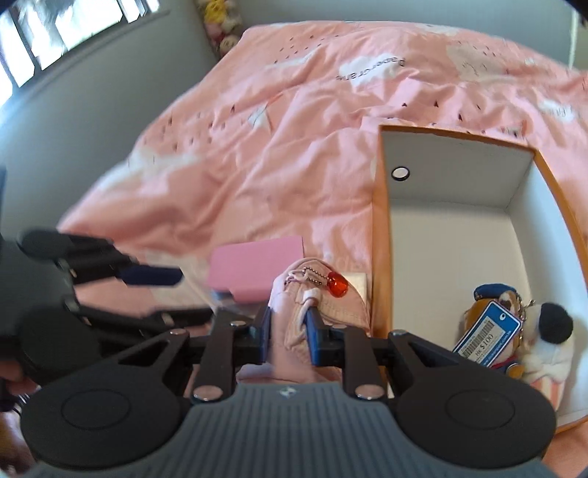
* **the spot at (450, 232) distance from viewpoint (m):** 0.306
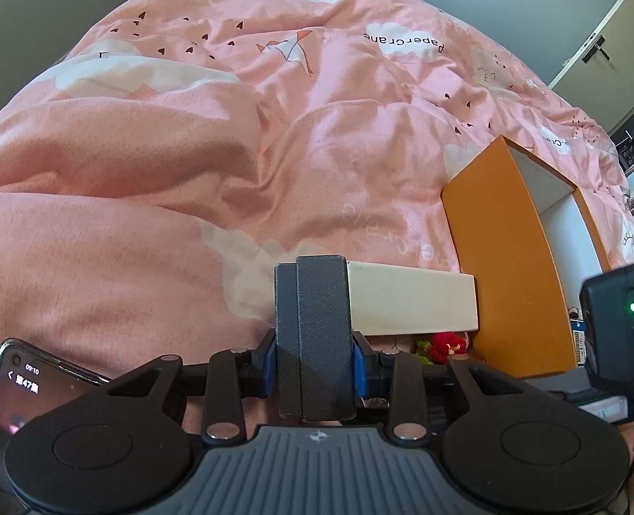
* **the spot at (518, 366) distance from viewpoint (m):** 0.234
